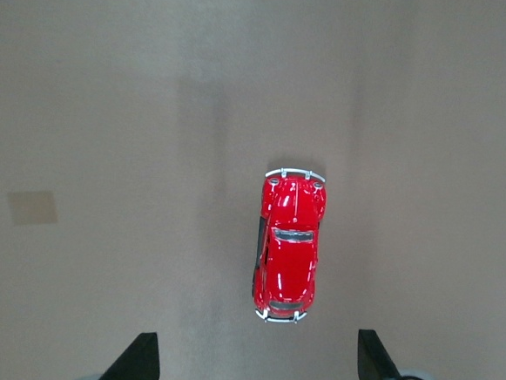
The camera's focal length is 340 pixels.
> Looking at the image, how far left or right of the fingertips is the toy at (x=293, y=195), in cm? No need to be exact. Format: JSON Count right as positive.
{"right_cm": 2}
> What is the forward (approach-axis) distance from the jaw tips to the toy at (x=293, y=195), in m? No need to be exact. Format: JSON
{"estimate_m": 0.07}
